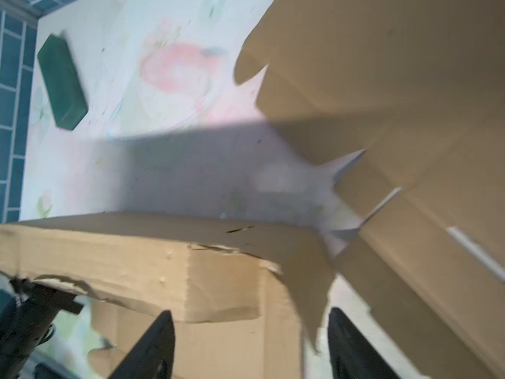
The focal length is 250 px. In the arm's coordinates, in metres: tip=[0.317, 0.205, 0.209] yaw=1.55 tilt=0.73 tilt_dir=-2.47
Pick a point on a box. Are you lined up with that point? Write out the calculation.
Box: pixel (426, 59)
Where the gripper would land, going straight down: (336, 241)
Offset right in the picture ≈ 0.090 m
Offset up in the picture ≈ 0.172 m
Picture right, in the arm's axes = (cos(yaw), sin(yaw)) = (cos(1.55), sin(1.55)) = (0.021, 1.000)
Picture up, in the arm's axes = (-sin(yaw), cos(yaw)) = (-1.000, 0.021)
Move = offset right · picture right + offset up · picture up = 0.090 · (0.021, 1.000) + 0.172 · (-1.000, 0.021) = (-0.170, 0.094) m
Target = tip + move = (0.317, 0.205) + (-0.170, 0.094) = (0.147, 0.299) m
Length of the move = √((-0.170)² + 0.094²) = 0.194 m
Lined up (within 0.02 m)? 0.194 ≥ 0.02, so no
